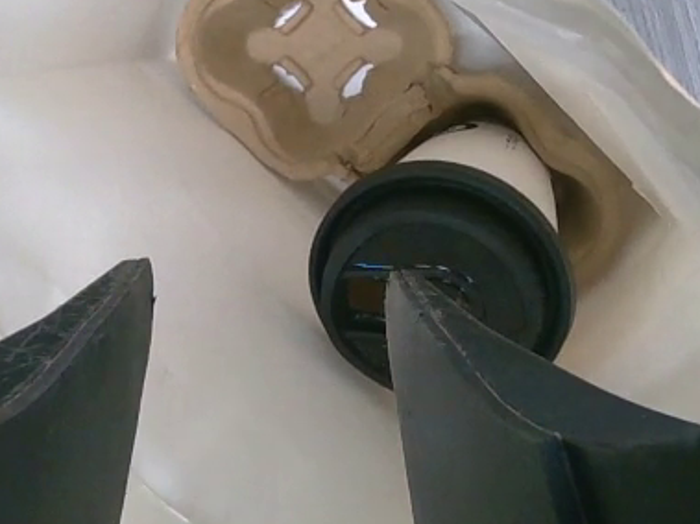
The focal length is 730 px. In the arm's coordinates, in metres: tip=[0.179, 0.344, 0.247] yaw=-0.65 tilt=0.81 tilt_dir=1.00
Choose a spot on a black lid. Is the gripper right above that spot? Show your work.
Black lid: at (449, 222)
Spot straight below the gripper: (312, 213)
Error right in the image ≈ 0.048 m
Error up in the image ≈ 0.009 m
Image right, in the arm's axes = (cos(yaw), sin(yaw)) = (cos(-0.65), sin(-0.65)) = (0.796, -0.605)
Image up, in the arm's axes = (-sin(yaw), cos(yaw)) = (0.605, 0.796)
Move = error right × image right + error up × image up = 0.048 × (0.796, -0.605) + 0.009 × (0.605, 0.796) = (0.044, -0.022) m
New position = tip + move = (0.179, 0.344) + (0.044, -0.022) = (0.223, 0.322) m
Length of the move = √(0.044² + (-0.022)²) = 0.049 m
Lined up (within 0.02 m)? 0.049 ≥ 0.02, so no
